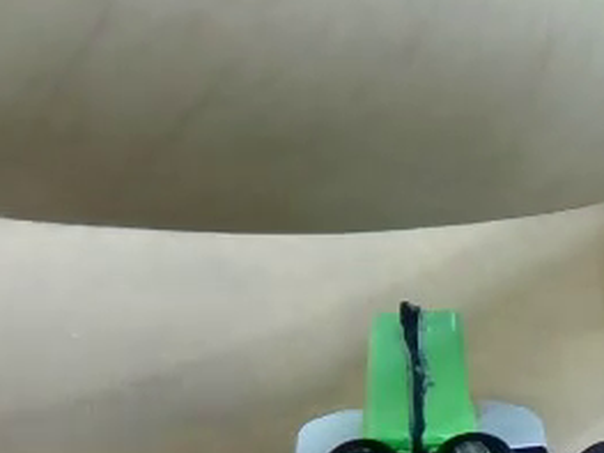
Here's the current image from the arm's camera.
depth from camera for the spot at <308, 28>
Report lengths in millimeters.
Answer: The depth is 96 millimeters.
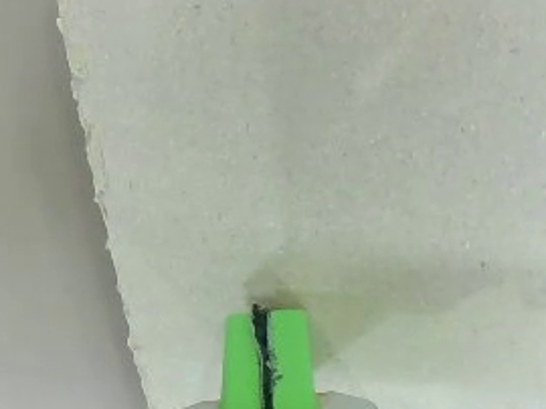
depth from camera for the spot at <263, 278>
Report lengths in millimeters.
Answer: The depth is 149 millimeters.
